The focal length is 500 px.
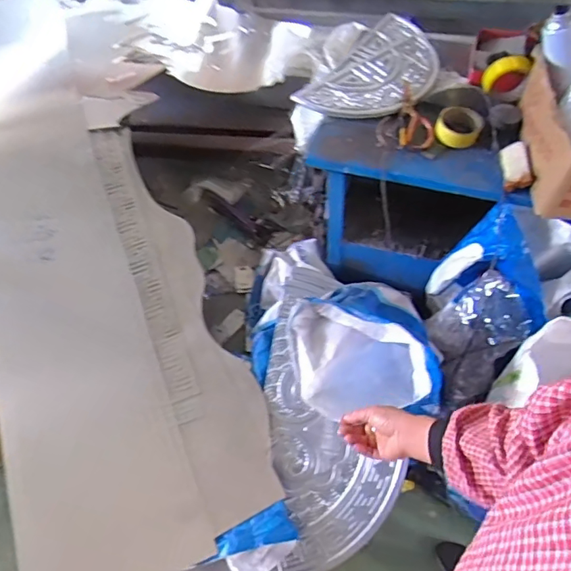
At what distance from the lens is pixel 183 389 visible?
1314mm

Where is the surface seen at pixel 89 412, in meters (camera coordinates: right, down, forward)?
(-0.497, 0.321, 1.270)

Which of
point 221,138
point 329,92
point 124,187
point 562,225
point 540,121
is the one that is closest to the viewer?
point 540,121

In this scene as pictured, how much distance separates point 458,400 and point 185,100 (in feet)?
4.438

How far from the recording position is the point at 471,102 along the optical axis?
41.75 inches

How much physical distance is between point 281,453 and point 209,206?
944mm

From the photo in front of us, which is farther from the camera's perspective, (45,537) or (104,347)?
(104,347)

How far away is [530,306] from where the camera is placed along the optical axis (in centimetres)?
108.0

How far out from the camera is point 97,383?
4.265 ft

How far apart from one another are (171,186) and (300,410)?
3.233ft

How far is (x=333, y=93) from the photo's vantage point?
3.767ft

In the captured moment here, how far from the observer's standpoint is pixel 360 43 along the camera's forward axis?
1295 millimetres

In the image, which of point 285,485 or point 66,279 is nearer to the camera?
point 285,485

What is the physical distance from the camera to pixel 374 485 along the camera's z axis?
1182mm

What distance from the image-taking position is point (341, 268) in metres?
1.396

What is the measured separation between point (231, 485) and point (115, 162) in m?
1.029

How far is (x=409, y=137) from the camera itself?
105.3cm

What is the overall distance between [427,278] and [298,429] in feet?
1.666

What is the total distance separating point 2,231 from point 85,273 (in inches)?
11.69

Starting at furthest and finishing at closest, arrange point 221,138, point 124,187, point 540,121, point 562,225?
point 221,138 → point 124,187 → point 562,225 → point 540,121

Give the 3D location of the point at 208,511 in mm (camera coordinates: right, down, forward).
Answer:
(-187, 545, 1211)

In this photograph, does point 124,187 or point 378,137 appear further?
point 124,187

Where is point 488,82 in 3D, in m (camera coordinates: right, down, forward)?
(0.448, -0.448, 1.108)
